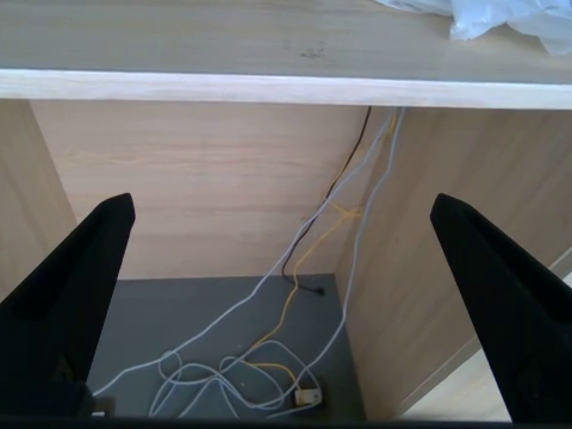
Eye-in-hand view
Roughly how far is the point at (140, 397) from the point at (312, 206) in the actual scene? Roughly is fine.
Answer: They're about 65 cm apart.
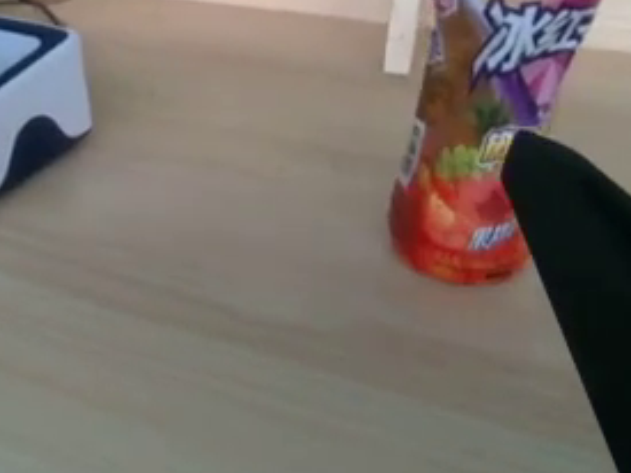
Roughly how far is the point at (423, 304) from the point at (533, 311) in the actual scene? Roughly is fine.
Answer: They're about 5 cm apart.
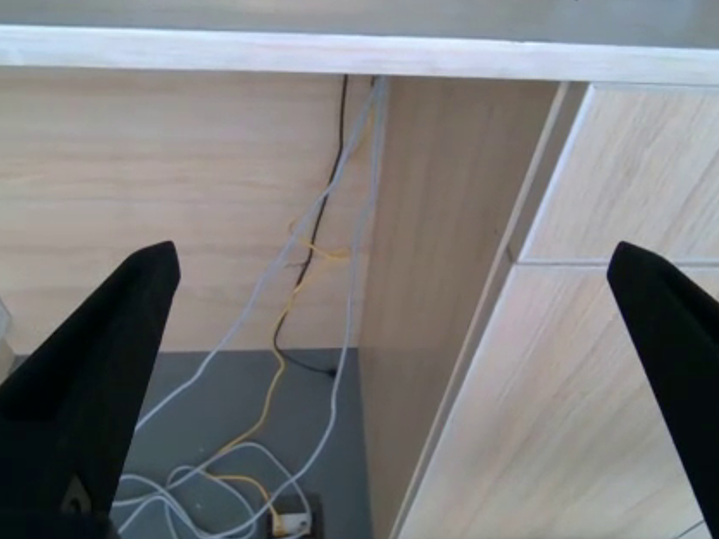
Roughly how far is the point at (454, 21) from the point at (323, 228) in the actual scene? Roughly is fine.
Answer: They're about 69 cm apart.
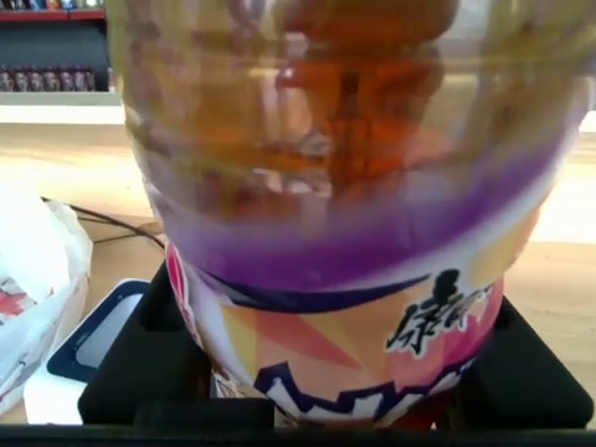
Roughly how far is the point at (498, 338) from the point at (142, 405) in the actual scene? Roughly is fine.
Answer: They're about 7 cm apart.
